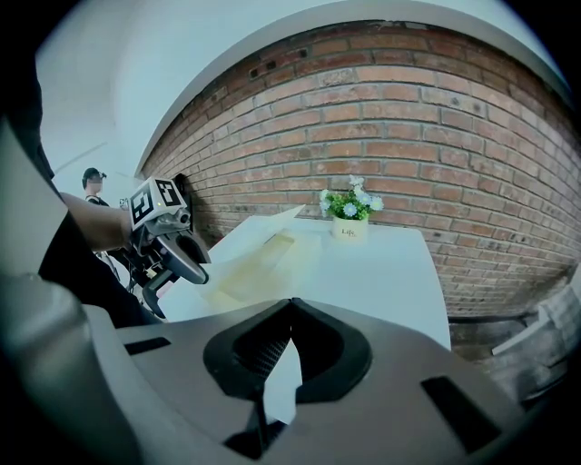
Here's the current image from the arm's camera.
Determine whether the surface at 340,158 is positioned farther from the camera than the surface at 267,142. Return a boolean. False
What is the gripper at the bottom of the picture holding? Its black jaws seem to be pinching the edge of something thin and pale, perhaps part of the translucent yellowish sheet or bag.
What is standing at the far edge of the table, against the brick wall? It is a small potted plant with green leaves and pale flowers.
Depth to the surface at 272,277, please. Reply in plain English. About 38.0 cm.
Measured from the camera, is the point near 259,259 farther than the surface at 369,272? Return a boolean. True
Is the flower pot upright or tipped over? Upright
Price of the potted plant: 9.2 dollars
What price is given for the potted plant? 9.2 dollars
